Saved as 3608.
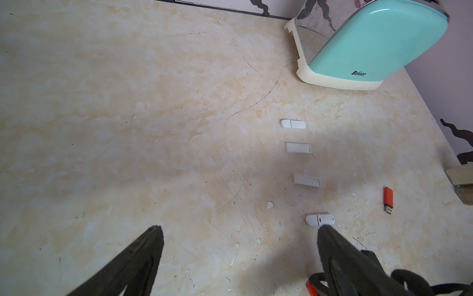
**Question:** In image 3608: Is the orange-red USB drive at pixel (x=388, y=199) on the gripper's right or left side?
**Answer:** right

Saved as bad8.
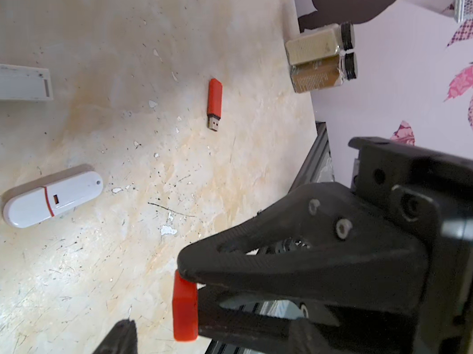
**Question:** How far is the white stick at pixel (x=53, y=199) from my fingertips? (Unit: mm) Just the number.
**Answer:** 128

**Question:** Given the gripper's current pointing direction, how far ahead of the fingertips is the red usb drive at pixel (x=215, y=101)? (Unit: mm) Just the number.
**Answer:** 262

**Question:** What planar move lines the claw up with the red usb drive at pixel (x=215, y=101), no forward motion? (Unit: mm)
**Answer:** right 7 / up 0

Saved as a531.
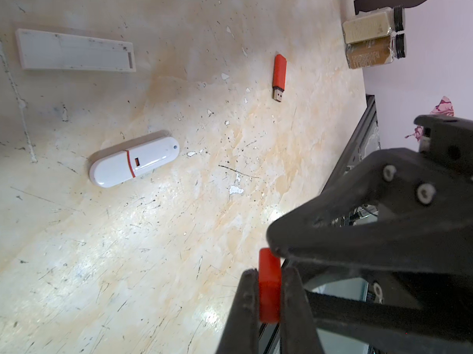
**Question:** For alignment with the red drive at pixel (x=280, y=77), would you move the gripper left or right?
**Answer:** right

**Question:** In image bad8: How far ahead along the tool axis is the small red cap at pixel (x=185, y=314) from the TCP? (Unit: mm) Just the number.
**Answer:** 8

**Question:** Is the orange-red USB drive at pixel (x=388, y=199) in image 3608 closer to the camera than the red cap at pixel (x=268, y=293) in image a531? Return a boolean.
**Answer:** False

